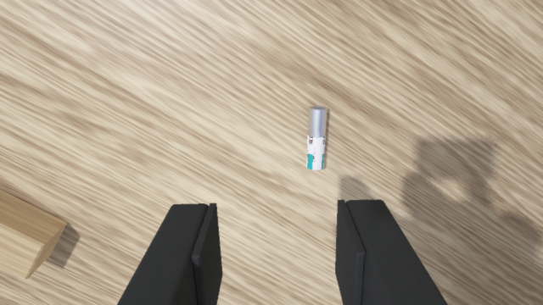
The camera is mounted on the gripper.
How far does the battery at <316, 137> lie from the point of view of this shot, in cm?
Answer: 29.1 centimetres.
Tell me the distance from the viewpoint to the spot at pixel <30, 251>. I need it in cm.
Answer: 29.0 centimetres.
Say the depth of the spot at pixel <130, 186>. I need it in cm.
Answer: 31.6 centimetres.
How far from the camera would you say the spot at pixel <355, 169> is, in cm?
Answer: 31.5 centimetres.
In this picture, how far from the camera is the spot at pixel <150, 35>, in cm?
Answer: 27.7 centimetres.
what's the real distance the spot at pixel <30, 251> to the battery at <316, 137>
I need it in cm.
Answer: 24.2 centimetres.
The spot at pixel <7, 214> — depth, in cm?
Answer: 29.4 centimetres.
